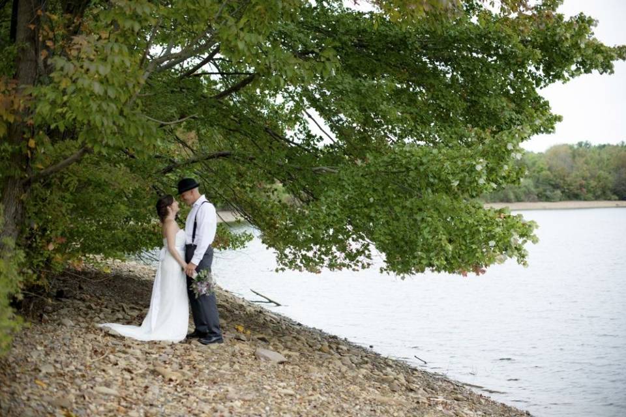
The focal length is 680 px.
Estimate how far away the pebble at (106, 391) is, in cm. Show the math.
Edge pixels: (94, 388), (119, 394)
Physical span ≈ 24.3 cm
Span in pixels = sqrt((119 - 94)^2 + (394 - 388)^2) = 26 px
Depth = focal length * physical span / span in pixels = 680 * 24.3 / 26 = 635.5 cm
